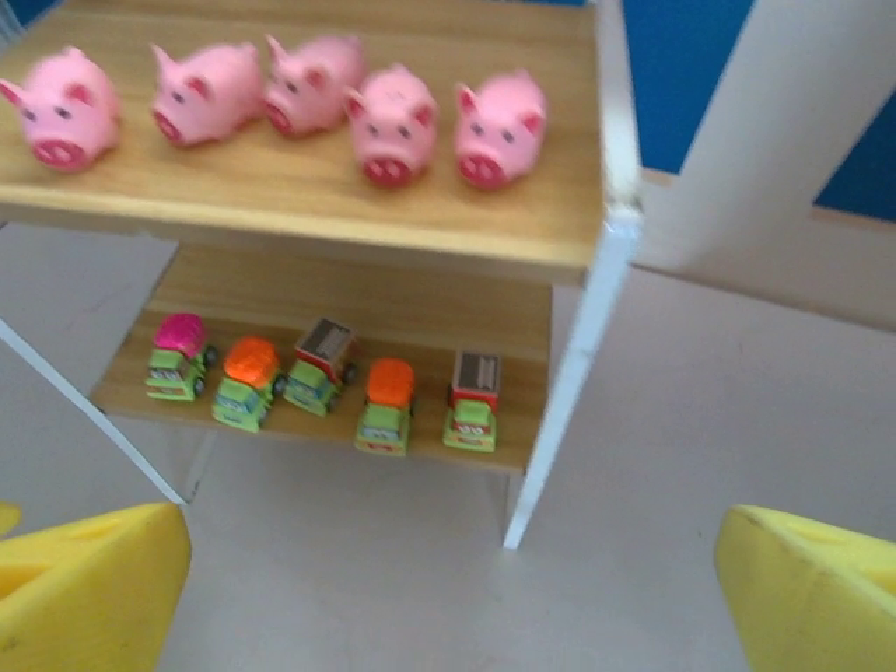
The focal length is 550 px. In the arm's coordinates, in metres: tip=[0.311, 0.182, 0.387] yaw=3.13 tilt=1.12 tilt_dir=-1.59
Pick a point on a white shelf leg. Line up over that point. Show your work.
White shelf leg: pixel (620, 238)
Where the gripper would land: below the image
Offset right in the image ≈ 0.052 m
Offset up in the image ≈ 0.097 m
Image right, in the arm's axes = (cos(yaw), sin(yaw)) = (cos(3.13), sin(3.13)) = (-1.000, 0.012)
Image up, in the arm's axes = (-sin(yaw), cos(yaw)) = (-0.012, -1.000)
Move = offset right × image right + offset up × image up = 0.052 × (-1.000, 0.012) + 0.097 × (-0.012, -1.000) = (-0.053, -0.096) m
Goal = tip + move = (0.311, 0.182) + (-0.053, -0.096) = (0.258, 0.086) m
Length of the move = √((-0.053)² + (-0.096)²) = 0.110 m
Lined up already (within 0.02 m)? 0.110 ≥ 0.02, so no
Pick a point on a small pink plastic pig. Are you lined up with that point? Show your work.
Small pink plastic pig: pixel (66, 101)
Where the gripper would land: below the image
Offset right in the image ≈ -0.141 m
Offset up in the image ≈ 0.155 m
Image right, in the arm's axes = (cos(yaw), sin(yaw)) = (cos(3.13), sin(3.13)) = (-1.000, 0.012)
Image up, in the arm's axes = (-sin(yaw), cos(yaw)) = (-0.012, -1.000)
Move = offset right × image right + offset up × image up = -0.141 × (-1.000, 0.012) + 0.155 × (-0.012, -1.000) = (0.139, -0.157) m
Goal = tip + move = (0.311, 0.182) + (0.139, -0.157) = (0.450, 0.025) m
Length of the move = √(0.139² + (-0.157)²) = 0.210 m
Lined up (within 0.02 m)? 0.210 ≥ 0.02, so no
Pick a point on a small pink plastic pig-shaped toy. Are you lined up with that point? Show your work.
Small pink plastic pig-shaped toy: pixel (394, 112)
Where the gripper would land: below the image
Offset right in the image ≈ -0.021 m
Offset up in the image ≈ 0.149 m
Image right, in the arm's axes = (cos(yaw), sin(yaw)) = (cos(3.13), sin(3.13)) = (-1.000, 0.012)
Image up, in the arm's axes = (-sin(yaw), cos(yaw)) = (-0.012, -1.000)
Move = offset right × image right + offset up × image up = -0.021 × (-1.000, 0.012) + 0.149 × (-0.012, -1.000) = (0.019, -0.149) m
Goal = tip + move = (0.311, 0.182) + (0.019, -0.149) = (0.330, 0.033) m
Length of the move = √(0.019² + (-0.149)²) = 0.150 m
Lined up (within 0.02 m)? 0.150 ≥ 0.02, so no
